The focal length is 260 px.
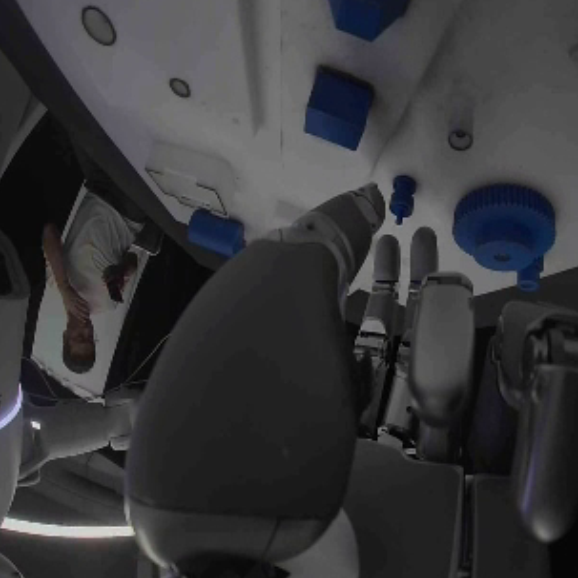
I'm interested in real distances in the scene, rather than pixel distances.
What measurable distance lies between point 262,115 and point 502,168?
0.402 feet

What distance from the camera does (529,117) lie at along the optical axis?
62mm

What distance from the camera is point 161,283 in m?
1.981

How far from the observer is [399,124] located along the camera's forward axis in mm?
100

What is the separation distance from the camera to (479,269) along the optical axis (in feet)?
0.584

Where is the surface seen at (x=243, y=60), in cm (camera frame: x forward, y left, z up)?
(9.1, 2.1, 7.4)

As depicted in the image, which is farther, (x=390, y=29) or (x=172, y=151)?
(x=172, y=151)

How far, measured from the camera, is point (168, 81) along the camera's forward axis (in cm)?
11.2

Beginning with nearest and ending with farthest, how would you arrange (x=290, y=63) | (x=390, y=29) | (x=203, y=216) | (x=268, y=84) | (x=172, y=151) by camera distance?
(x=390, y=29) < (x=290, y=63) < (x=268, y=84) < (x=172, y=151) < (x=203, y=216)

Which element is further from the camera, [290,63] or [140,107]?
[140,107]

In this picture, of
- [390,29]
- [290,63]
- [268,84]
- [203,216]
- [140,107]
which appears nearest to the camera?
[390,29]

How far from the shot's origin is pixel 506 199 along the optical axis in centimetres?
9.3

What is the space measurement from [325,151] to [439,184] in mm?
63

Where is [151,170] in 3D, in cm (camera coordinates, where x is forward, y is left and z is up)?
(18.7, 11.1, 7.4)

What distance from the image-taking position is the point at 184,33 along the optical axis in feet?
0.275

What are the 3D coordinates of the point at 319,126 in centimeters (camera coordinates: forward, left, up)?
(8.6, -1.0, 4.7)

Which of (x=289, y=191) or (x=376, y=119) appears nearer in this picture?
(x=376, y=119)

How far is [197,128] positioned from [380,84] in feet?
0.401

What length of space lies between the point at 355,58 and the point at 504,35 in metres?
0.050

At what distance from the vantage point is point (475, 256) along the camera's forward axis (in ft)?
0.407

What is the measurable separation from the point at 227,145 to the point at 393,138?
0.358 ft

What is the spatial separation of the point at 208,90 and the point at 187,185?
0.315ft

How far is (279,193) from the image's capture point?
0.200 m
